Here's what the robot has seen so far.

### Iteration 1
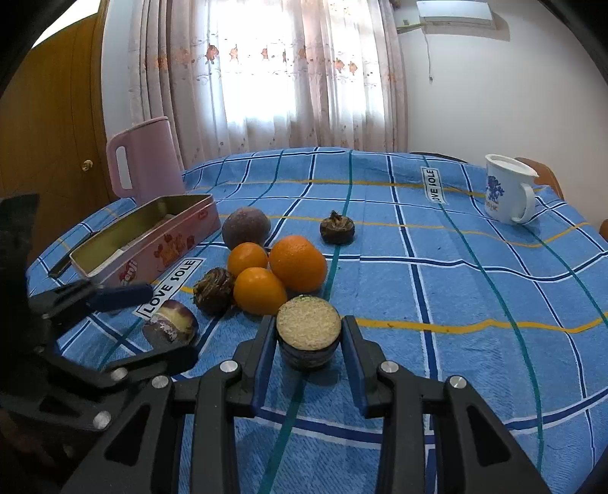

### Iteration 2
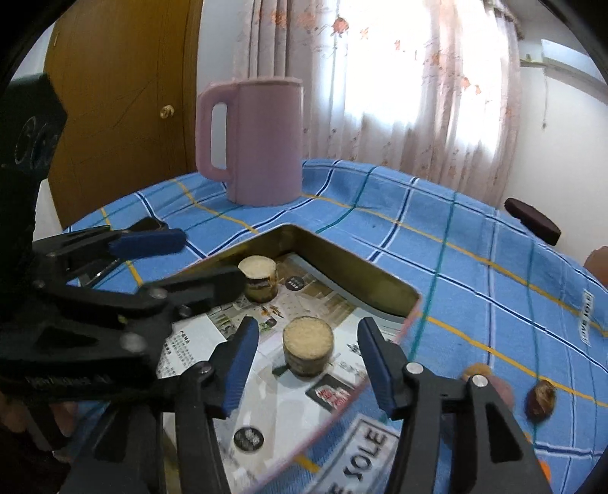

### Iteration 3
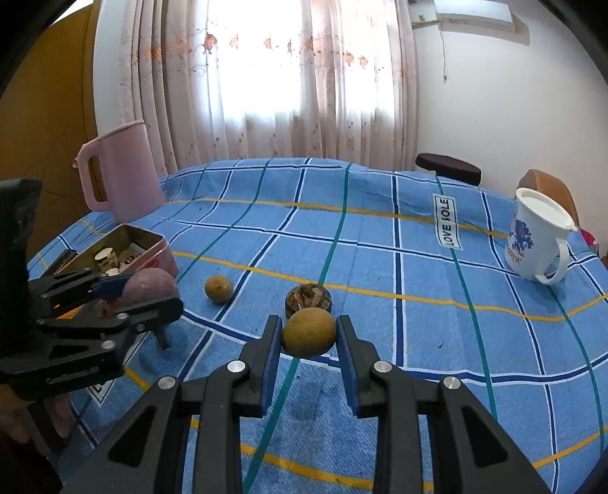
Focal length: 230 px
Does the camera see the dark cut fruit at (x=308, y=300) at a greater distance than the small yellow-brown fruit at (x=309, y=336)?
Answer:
yes
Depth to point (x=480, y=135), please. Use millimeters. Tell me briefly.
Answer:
Somewhere near 1516 mm.
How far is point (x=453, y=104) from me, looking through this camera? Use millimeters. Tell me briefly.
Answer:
Close to 1545 mm.
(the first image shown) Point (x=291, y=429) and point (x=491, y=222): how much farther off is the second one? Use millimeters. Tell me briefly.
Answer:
173 mm more distance.
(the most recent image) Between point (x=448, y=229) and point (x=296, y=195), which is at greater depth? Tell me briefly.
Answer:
The farther one is point (x=296, y=195).
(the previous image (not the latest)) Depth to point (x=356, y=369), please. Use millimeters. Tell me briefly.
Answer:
It's 153 mm away.
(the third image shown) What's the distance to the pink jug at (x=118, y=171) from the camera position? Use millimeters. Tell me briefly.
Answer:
It's about 342 mm away.
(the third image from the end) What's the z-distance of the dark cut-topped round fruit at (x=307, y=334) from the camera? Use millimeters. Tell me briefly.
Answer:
The camera is 108 mm from the dark cut-topped round fruit at (x=307, y=334).
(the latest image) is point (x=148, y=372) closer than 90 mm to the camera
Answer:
no
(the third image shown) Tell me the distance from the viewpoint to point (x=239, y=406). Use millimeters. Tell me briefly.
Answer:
Point (x=239, y=406) sits about 63 mm away.
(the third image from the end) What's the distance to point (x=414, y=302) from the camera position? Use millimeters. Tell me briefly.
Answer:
It's roughly 163 mm from the lens.
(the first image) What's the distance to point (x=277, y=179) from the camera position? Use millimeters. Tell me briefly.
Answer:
Its depth is about 459 mm.
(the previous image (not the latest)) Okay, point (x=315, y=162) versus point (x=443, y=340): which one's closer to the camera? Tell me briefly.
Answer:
Point (x=443, y=340) is in front.
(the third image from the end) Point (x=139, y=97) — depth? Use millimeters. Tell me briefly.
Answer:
I'd estimate 647 mm.
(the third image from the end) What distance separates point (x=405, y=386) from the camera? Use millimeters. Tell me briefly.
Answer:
Somewhere near 66 mm.
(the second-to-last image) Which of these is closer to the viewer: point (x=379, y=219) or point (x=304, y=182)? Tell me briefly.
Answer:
Point (x=379, y=219) is closer.
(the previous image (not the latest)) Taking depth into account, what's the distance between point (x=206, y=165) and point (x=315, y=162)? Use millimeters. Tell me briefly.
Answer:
229 mm
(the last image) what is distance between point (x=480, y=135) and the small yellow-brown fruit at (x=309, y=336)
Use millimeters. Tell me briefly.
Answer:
roughly 2502 mm
